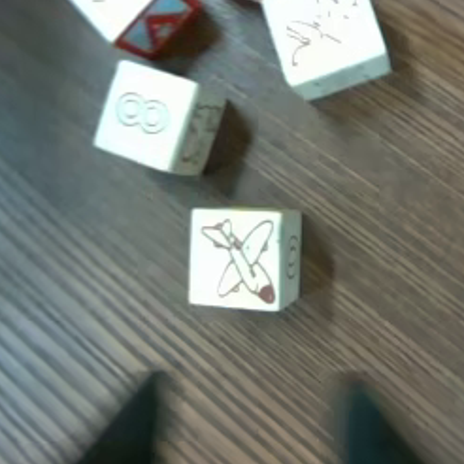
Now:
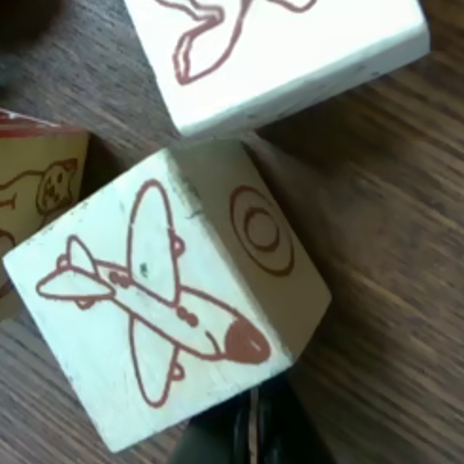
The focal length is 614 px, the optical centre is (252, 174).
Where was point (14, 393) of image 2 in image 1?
[163, 234]
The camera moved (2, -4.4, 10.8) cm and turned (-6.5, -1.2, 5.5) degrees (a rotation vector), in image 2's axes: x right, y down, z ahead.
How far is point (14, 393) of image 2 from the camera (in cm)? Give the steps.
In image 1: (163, 234)
Lens distortion: small
Corrected for the turn = (163, 234) rotated by (6.5, 1.2, -5.5) degrees = (179, 172)
Shift in y = 172 - 393 = -221 px
Pixels from centre = 172 - 174 = -2 px
Depth = (focal length * move down - pixels from centre * move ahead) / shift = (614 * (-4.4) - (-2) * 10.8) / (-221) = (-2701.6 - (-21.6)) / (-221) = -2680 / (-221) = 12.1 cm
